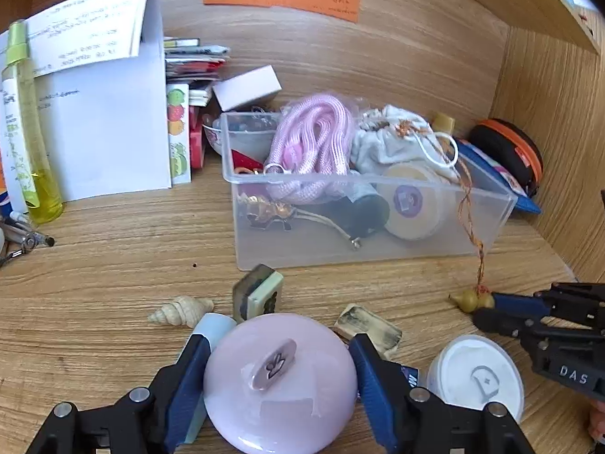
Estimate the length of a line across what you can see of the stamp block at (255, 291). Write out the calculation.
Actual size ≈ 2.8 cm
Edges: (232, 299), (282, 283)
Size in pixels = √((282 − 232)² + (299 − 283)²) = 52 px
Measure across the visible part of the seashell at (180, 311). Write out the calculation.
Actual size ≈ 1.7 cm
Edges: (180, 326), (182, 296)
Size in pixels = √((182 − 180)² + (326 − 296)²) = 30 px
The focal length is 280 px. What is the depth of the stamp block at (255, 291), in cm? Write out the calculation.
Depth = focal length × actual size / size in pixels = 280 × 2.8 / 52 = 15.1 cm
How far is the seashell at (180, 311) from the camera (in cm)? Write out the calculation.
Depth = focal length × actual size / size in pixels = 280 × 1.7 / 30 = 15.9 cm
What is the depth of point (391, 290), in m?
0.197
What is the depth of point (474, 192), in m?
0.177
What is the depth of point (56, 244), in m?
0.195
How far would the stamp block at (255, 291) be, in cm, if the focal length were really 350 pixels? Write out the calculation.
Depth = focal length × actual size / size in pixels = 350 × 2.8 / 52 = 18.8 cm
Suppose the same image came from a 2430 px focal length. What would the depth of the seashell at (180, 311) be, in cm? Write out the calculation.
Depth = focal length × actual size / size in pixels = 2430 × 1.7 / 30 = 137.7 cm
